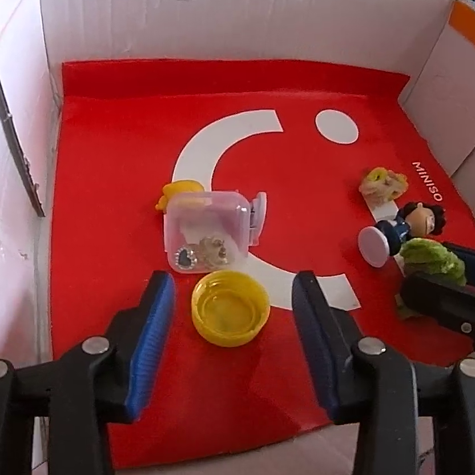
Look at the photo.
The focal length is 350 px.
**Given the yellow cap and the white cardboard box, return the one farther from the camera.**
The white cardboard box.

**Find the true width of the yellow cap.**
0.031 metres.

**I'd like the distance from the camera to the pink lid.**
0.143 metres.

